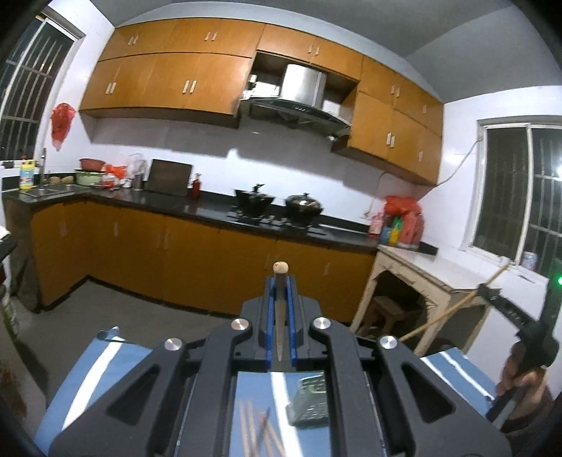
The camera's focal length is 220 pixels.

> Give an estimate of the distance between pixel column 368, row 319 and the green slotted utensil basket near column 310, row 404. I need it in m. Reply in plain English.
It comes to 1.37 metres.
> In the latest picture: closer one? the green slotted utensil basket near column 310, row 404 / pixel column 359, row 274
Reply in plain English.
The green slotted utensil basket near column 310, row 404 is nearer the lens.
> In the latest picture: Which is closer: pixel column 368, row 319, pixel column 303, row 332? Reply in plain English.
Pixel column 303, row 332.
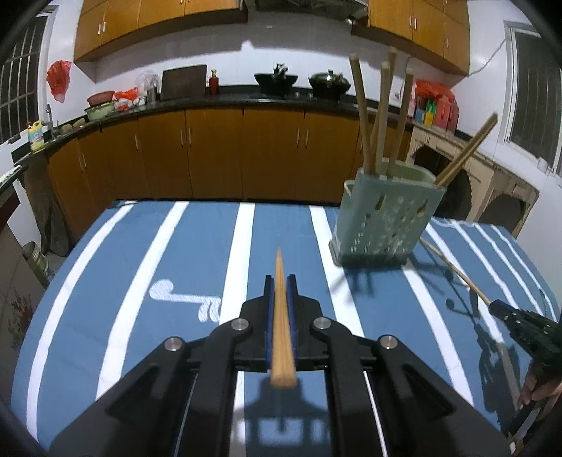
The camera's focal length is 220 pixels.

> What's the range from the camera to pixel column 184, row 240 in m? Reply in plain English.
0.31 metres.
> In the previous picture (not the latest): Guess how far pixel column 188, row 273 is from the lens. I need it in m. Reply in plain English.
About 1.38 metres from the camera.
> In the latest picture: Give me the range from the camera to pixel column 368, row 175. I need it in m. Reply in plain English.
0.21 metres from the camera.
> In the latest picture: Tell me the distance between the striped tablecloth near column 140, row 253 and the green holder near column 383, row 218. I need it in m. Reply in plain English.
About 0.34 metres.
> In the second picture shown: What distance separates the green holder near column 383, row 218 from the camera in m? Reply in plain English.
Estimated at 0.25 metres.
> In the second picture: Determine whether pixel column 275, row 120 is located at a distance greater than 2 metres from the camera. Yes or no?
no
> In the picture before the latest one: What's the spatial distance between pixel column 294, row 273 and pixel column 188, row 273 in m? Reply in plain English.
roughly 0.75 metres
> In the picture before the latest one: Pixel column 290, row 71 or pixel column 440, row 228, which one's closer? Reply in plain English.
Closer: pixel column 290, row 71
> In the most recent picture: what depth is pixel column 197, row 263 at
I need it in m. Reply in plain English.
Pixel column 197, row 263 sits about 0.28 metres away.
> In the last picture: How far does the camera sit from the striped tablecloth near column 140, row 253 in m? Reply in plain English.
It's 0.28 metres away.
